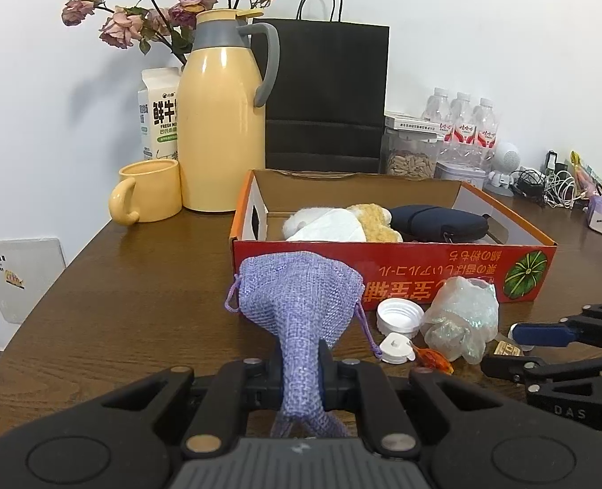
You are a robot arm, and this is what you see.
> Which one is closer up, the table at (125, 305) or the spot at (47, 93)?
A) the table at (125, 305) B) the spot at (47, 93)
A
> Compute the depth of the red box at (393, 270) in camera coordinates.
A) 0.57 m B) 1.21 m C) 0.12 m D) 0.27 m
D
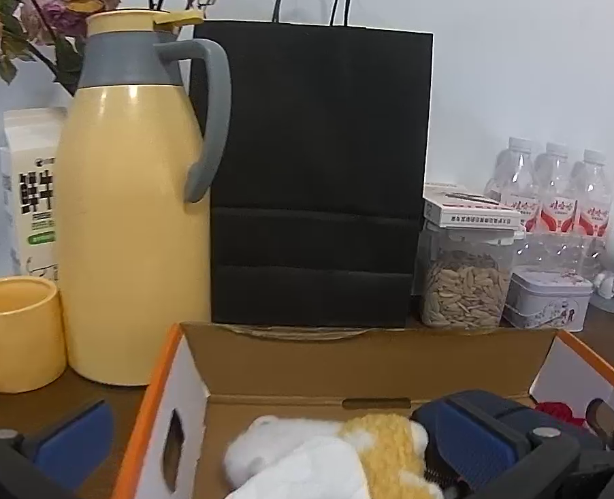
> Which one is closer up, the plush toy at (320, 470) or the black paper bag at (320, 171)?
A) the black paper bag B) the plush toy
B
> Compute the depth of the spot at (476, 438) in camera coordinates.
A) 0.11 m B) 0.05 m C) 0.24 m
A
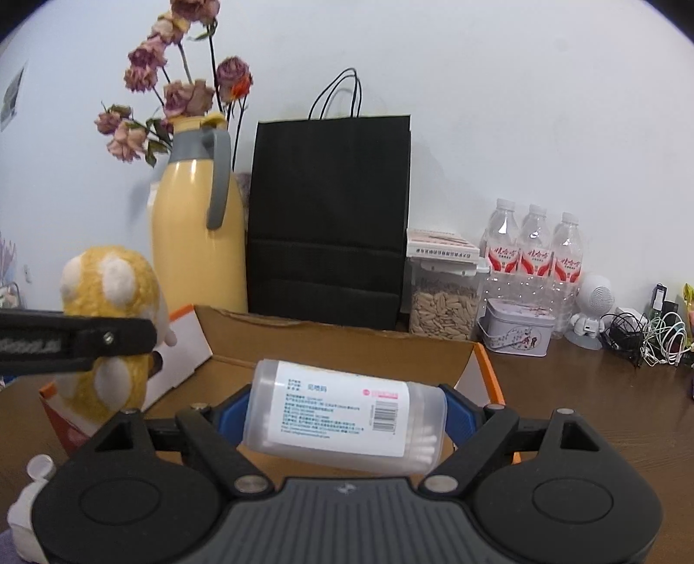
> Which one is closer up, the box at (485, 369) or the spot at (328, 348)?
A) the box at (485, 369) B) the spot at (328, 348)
A
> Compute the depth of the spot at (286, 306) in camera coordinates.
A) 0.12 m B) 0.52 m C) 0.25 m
B
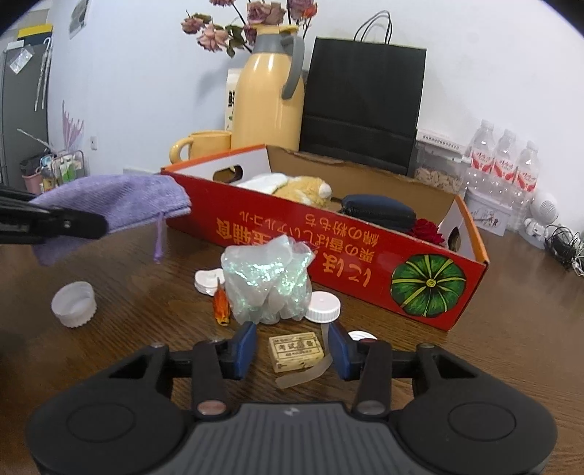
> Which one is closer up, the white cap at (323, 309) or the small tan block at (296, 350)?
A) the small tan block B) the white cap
A
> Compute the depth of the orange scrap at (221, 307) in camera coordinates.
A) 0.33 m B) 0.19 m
B
